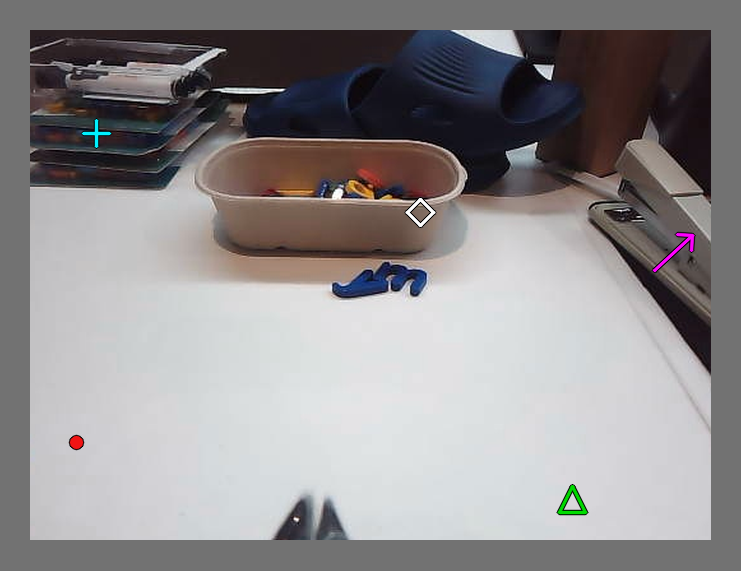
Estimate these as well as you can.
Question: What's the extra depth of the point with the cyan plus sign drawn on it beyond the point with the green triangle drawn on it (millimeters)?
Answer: approximately 252 mm

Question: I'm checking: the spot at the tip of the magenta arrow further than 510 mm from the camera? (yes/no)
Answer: no

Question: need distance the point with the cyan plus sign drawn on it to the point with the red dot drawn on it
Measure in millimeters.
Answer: approximately 324 mm

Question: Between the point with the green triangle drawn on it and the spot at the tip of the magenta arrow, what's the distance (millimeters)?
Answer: approximately 204 mm

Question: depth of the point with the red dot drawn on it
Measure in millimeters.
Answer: approximately 270 mm

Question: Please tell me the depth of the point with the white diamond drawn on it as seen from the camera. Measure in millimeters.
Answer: approximately 383 mm

